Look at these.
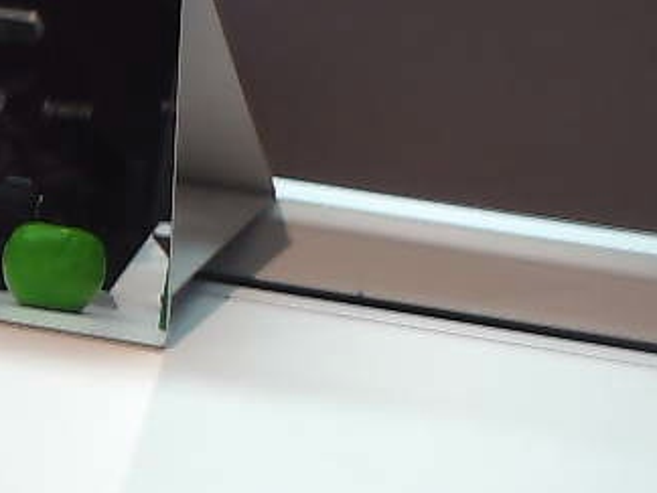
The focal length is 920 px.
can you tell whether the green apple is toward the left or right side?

Left.

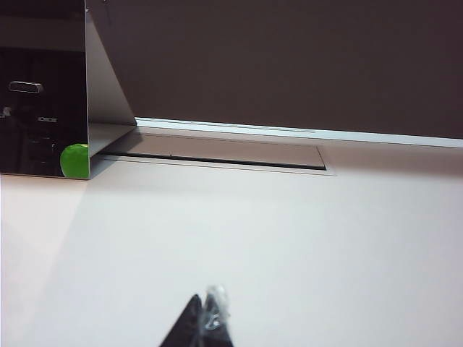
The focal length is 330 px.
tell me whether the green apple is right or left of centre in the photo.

Left.

